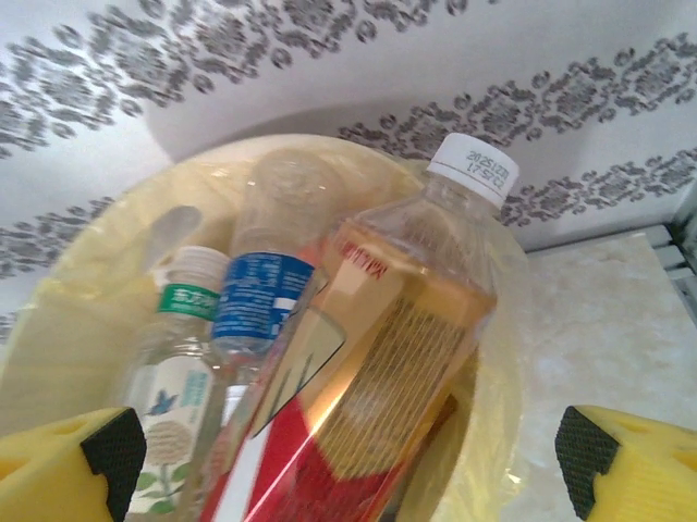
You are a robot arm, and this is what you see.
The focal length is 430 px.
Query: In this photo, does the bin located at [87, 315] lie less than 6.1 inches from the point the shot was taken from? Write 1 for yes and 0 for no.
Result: 0
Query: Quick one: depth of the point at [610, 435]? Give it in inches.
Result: 3.0
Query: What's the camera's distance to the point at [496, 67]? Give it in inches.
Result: 12.3
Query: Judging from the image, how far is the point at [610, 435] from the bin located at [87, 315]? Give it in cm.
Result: 29.5
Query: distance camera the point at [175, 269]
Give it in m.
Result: 0.271
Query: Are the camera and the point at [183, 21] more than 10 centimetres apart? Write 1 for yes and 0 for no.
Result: 1
